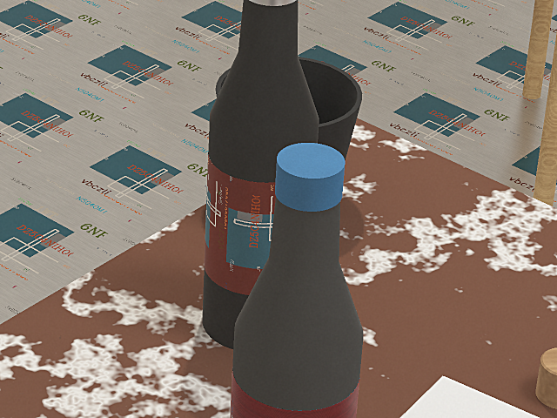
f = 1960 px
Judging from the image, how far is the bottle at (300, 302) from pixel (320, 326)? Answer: 15mm
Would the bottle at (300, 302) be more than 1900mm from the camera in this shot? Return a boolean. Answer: False
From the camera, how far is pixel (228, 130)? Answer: 1054mm
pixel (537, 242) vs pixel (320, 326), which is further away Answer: Pixel (537, 242)
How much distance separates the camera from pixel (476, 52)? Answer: 3096mm
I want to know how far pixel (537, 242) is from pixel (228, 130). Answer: 269mm
